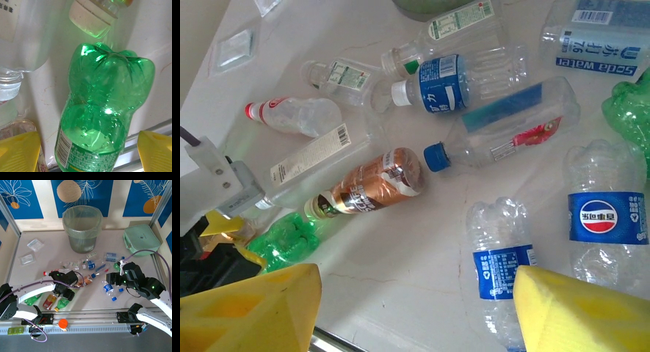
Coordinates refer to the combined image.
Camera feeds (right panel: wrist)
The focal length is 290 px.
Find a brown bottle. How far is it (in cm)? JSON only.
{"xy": [375, 183], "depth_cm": 31.6}
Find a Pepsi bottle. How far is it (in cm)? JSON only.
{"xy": [606, 217], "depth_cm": 22.9}
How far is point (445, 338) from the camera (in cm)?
30.0
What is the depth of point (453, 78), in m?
0.316
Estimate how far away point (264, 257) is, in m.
0.353
